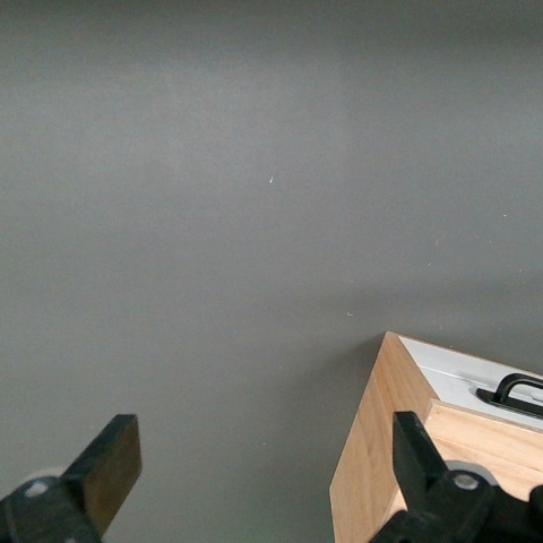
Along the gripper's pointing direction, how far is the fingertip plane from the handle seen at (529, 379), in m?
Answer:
approx. 0.267 metres
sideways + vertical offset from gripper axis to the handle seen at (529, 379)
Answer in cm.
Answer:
24.5 centimetres to the right; 6.5 centimetres down
